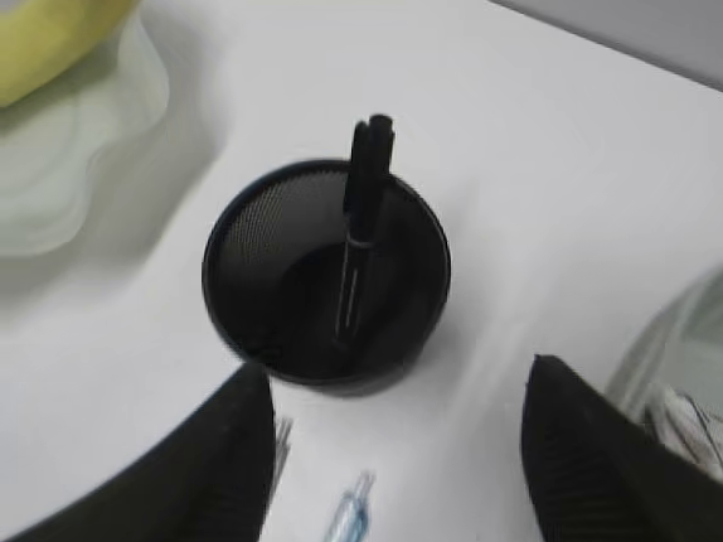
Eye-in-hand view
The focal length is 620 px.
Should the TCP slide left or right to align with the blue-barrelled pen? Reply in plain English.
For alignment with the blue-barrelled pen, the direction of travel is left.
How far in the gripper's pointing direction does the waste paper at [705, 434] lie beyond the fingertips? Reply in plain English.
The remaining forward travel before the fingers are even with the waste paper is 0.110 m.
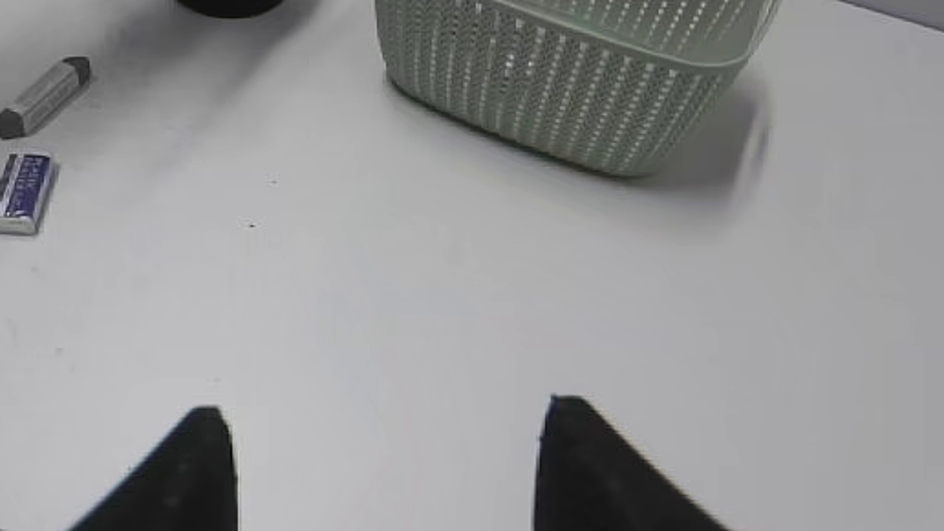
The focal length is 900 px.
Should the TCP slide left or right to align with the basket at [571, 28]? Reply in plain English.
For alignment with the basket, the direction of travel is right.
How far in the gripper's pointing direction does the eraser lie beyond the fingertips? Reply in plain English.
The remaining forward travel before the fingers are even with the eraser is 0.319 m.
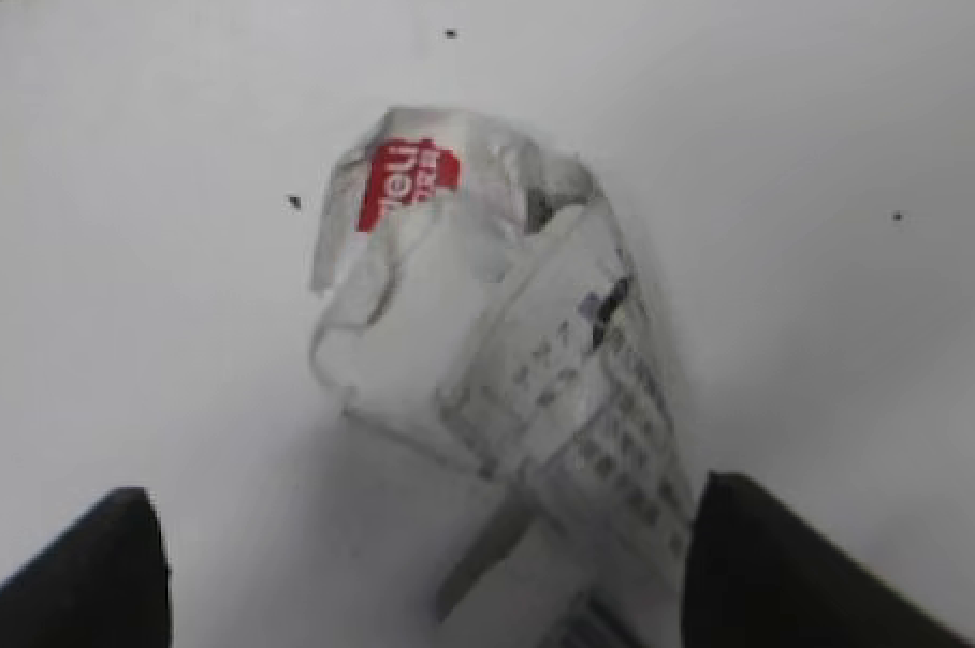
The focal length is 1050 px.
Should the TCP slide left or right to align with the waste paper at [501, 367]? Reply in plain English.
For alignment with the waste paper, the direction of travel is right.
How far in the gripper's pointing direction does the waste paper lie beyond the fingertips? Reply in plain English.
The remaining forward travel before the fingers are even with the waste paper is 0.043 m.
